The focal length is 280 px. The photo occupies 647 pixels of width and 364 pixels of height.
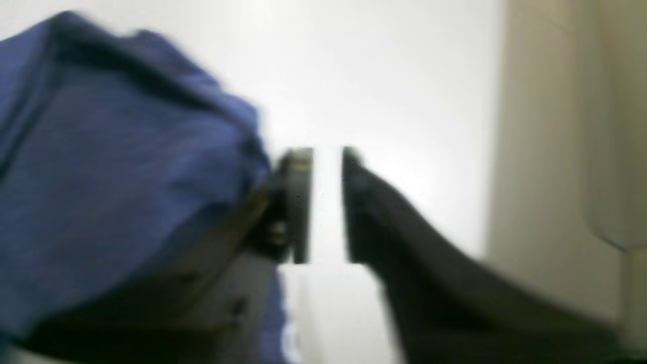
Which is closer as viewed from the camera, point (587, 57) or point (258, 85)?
point (258, 85)

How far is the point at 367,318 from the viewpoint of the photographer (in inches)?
8.10

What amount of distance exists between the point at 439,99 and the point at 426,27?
0.305ft

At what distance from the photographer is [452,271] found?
5.8cm

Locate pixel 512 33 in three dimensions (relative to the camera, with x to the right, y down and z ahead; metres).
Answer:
(0.243, -0.192, 0.354)

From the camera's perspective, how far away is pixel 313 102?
24.4 cm

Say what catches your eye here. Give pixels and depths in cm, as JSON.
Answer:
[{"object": "beige panel", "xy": [556, 152], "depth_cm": 31.4}]

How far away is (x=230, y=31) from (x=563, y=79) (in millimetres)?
411

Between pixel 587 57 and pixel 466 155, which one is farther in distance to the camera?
pixel 587 57

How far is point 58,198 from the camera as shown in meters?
0.17

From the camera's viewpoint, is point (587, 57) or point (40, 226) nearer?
point (40, 226)

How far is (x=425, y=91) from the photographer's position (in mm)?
283

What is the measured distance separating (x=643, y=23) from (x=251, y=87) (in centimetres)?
50.3

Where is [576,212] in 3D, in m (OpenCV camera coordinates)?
(0.272, 0.032, 0.295)

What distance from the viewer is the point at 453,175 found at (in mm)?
263

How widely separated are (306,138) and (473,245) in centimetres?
17.5

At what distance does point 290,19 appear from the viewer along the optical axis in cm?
26.2

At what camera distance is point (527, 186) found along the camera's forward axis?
0.938 feet
